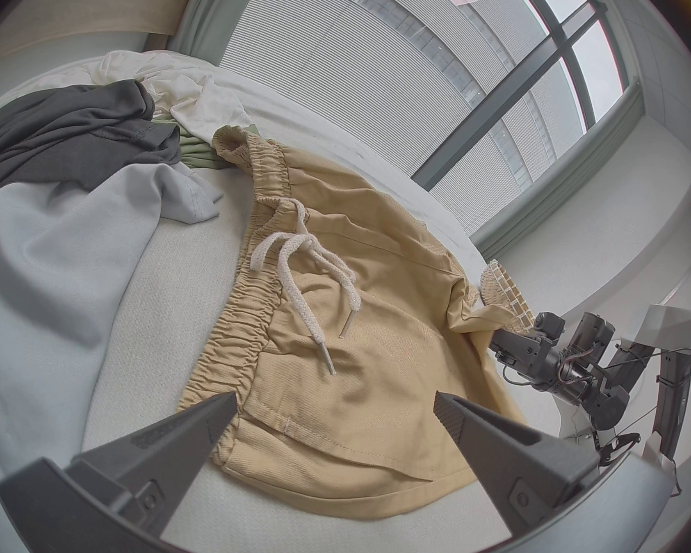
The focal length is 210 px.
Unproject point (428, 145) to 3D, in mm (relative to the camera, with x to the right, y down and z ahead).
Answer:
(533, -836, 1200)

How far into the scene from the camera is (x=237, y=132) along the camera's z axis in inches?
6.62

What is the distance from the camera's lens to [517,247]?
5.281 feet

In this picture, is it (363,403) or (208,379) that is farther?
(363,403)

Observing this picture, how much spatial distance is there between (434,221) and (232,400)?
75.2cm

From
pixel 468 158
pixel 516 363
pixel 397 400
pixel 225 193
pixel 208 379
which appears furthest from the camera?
pixel 468 158

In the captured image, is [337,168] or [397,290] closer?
[337,168]

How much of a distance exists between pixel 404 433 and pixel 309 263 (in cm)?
14.6

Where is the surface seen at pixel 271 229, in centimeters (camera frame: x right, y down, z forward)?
(-5.2, -3.4, 14.6)

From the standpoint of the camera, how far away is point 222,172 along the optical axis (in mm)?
193

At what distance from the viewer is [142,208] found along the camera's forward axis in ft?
0.313

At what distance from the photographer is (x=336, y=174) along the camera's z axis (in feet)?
0.601

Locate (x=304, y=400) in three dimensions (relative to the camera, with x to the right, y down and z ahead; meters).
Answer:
(-0.021, 0.066, 0.101)

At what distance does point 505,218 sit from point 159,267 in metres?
1.949

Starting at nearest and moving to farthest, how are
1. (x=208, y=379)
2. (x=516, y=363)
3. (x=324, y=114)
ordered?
(x=208, y=379)
(x=516, y=363)
(x=324, y=114)

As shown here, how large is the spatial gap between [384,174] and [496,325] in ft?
1.857

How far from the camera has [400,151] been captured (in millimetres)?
1205

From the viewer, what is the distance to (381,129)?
108.0cm

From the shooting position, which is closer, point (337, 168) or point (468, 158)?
point (337, 168)

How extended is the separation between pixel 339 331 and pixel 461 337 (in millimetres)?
189

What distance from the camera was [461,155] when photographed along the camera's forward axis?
3.753ft

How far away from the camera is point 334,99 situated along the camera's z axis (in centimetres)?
91.5

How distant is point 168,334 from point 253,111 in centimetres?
45.4
